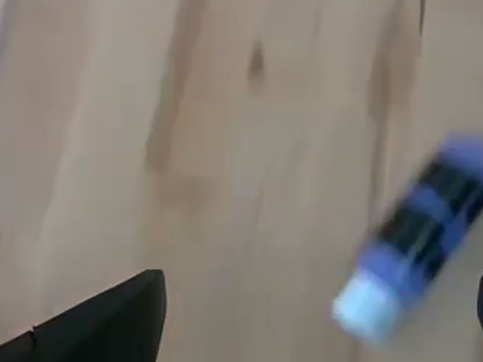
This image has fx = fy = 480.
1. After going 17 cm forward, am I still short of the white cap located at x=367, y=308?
No.
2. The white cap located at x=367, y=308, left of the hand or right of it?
Right.
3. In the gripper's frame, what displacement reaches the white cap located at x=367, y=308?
Right 2.6 cm / down 5.3 cm / forward 7.9 cm.
